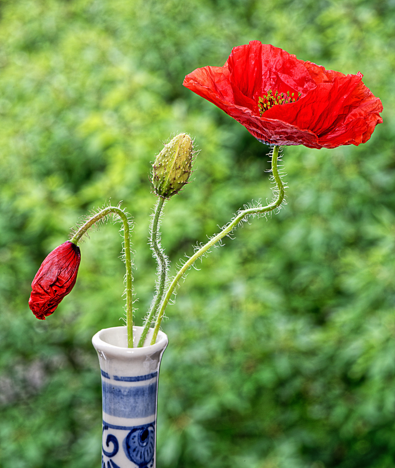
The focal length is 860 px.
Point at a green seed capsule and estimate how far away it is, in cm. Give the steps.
Pixel: (173, 166)
Edges: (161, 196), (185, 133)
Apparent span = √((185 - 161)² + (196 - 133)²) = 67 px
True span ≈ 2.6 cm
Depth = focal length × true span / apparent span = 860 × 2.6 / 67 = 33.4 cm
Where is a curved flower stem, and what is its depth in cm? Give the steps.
Pixel: (222, 234)
Edges: (151, 344), (278, 147)
Apparent span = √((278 - 151)² + (344 - 147)²) = 234 px
True span ≈ 9.2 cm
Depth = focal length × true span / apparent span = 860 × 9.2 / 234 = 33.8 cm
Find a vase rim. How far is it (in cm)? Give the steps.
Pixel: (126, 350)
Edges: (92, 338), (167, 344)
Apparent span = √((167 - 92)² + (344 - 338)²) = 75 px
True span ≈ 3.0 cm
Depth = focal length × true span / apparent span = 860 × 3.0 / 75 = 34.4 cm
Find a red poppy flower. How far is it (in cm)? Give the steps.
Pixel: (289, 98)
Edges: (191, 73), (381, 122)
Apparent span = √((381 - 191)² + (122 - 73)²) = 196 px
True span ≈ 7.7 cm
Depth = focal length × true span / apparent span = 860 × 7.7 / 196 = 33.8 cm
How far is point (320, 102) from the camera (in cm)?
32.6
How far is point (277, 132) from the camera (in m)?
0.316
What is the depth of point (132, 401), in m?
0.347
